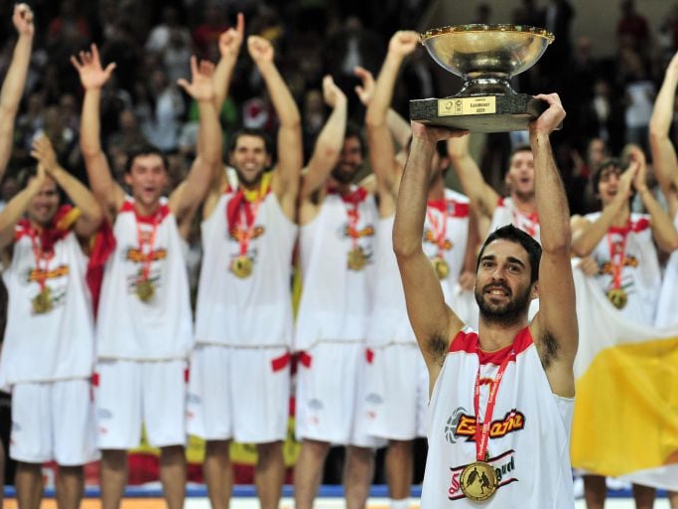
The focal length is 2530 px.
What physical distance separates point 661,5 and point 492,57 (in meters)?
22.7

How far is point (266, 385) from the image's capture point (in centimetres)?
1656

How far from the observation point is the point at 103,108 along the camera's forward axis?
2722 centimetres

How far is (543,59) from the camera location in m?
29.2

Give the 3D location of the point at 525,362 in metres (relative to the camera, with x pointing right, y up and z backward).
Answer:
(0.74, -0.43, -10.01)

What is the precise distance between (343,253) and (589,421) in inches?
79.0

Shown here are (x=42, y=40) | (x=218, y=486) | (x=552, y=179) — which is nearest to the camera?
(x=552, y=179)

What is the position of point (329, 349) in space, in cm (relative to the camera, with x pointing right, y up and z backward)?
(-7, -63, -1681)

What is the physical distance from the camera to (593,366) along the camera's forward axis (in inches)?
676

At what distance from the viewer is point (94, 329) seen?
55.1ft

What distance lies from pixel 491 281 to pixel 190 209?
276 inches

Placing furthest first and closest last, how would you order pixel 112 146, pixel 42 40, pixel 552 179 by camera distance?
pixel 42 40 > pixel 112 146 > pixel 552 179

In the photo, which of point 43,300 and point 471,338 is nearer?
point 471,338

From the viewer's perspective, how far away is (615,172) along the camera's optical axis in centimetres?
1717

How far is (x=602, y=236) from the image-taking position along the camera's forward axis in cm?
1651

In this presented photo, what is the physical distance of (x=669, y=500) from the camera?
17.8m

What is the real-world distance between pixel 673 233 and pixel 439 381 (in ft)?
21.8

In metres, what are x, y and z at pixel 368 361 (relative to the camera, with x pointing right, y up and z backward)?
(0.20, -0.71, -16.87)

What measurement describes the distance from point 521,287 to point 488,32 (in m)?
1.08

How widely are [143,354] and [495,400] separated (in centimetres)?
663

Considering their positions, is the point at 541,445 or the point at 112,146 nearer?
the point at 541,445

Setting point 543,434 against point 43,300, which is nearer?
point 543,434

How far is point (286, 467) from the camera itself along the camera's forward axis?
20.7 metres
